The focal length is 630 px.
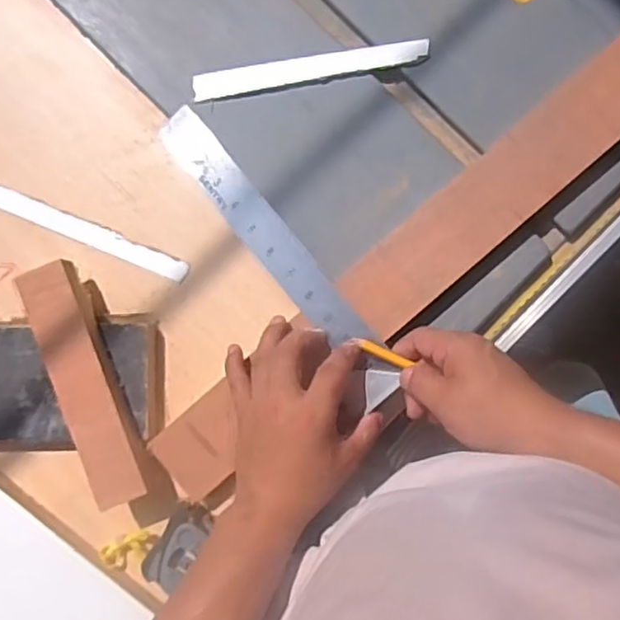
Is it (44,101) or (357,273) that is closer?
(357,273)

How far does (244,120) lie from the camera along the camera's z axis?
566mm

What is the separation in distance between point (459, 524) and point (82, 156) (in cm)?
46.1

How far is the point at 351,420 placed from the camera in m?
0.52

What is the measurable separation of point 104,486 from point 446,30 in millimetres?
484

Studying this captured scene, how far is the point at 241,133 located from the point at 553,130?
0.889 feet

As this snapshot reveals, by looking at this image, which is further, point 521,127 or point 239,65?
point 239,65

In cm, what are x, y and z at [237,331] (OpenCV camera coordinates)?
(-6.0, 1.9, 55.9)

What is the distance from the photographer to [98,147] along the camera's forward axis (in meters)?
0.59

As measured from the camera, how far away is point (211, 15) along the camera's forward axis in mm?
578

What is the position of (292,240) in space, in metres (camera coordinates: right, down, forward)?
(-0.013, -0.060, 0.543)

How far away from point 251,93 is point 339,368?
26.5 cm

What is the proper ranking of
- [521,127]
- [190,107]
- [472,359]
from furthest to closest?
[190,107] > [521,127] > [472,359]

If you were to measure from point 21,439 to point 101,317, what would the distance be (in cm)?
12.1

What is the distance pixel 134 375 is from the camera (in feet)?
1.83

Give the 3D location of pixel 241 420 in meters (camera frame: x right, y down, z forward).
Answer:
(-0.051, 0.087, 0.507)

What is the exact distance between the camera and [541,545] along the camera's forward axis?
0.27 m

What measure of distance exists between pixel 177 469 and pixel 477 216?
0.33m

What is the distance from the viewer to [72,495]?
59.4cm

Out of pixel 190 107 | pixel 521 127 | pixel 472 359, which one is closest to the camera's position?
pixel 472 359

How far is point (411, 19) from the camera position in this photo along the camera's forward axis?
1.805 feet

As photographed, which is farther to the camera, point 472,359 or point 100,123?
point 100,123

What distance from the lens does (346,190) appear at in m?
0.55
